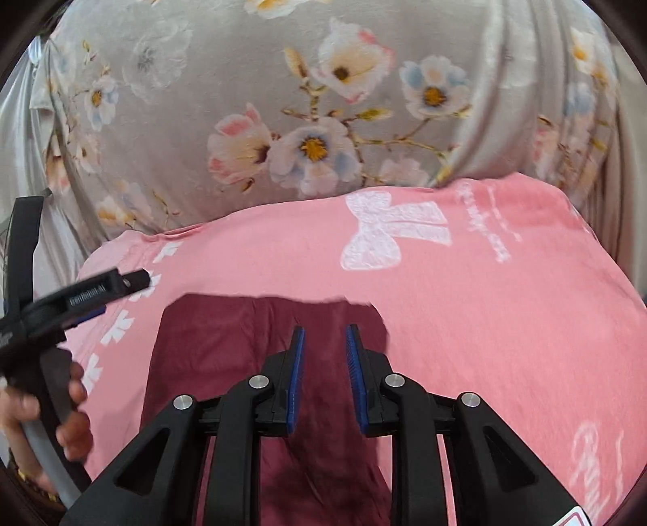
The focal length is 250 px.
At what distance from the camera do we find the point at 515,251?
35.6cm

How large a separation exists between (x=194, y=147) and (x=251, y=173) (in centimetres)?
16.5

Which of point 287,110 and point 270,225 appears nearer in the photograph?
point 287,110

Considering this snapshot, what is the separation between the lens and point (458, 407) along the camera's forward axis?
0.204 ft

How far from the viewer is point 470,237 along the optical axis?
41.4 cm

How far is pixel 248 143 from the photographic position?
504 mm

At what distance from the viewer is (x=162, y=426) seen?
5.2 centimetres

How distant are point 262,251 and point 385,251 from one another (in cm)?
25.1

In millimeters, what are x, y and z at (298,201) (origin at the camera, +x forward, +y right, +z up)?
(643, -73, 183)

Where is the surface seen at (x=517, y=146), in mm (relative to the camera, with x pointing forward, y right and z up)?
(425, 476, 308)

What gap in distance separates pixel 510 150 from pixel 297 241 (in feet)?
1.877

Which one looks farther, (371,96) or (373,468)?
(371,96)

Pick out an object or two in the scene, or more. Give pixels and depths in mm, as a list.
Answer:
- floral sheet (283, 101): 441 mm

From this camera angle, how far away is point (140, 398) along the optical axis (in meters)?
0.277

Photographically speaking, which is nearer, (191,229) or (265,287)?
(265,287)

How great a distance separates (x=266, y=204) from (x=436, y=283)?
49.5 cm

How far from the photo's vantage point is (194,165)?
52.8cm

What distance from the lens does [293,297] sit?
40.2 cm
